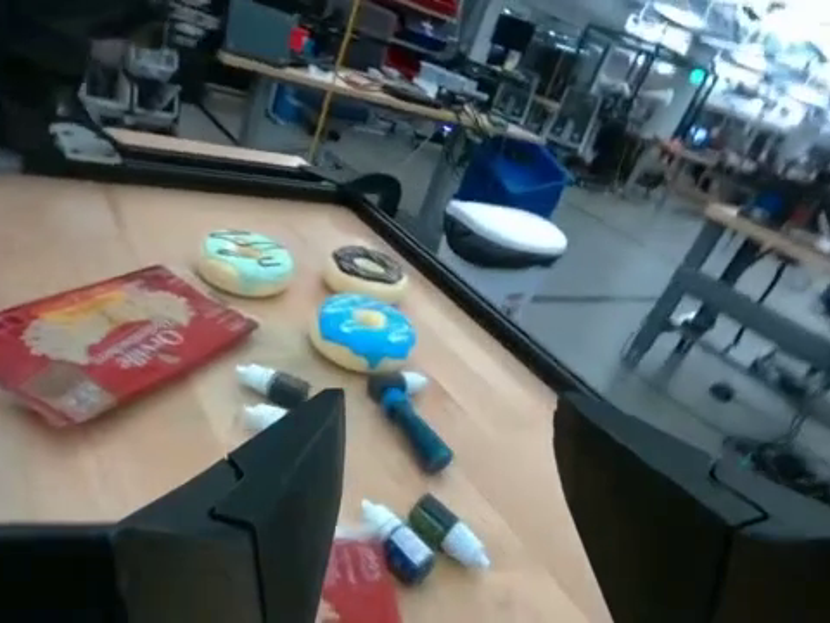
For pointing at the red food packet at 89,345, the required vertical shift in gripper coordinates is down.
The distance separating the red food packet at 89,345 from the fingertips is 29.6 cm.
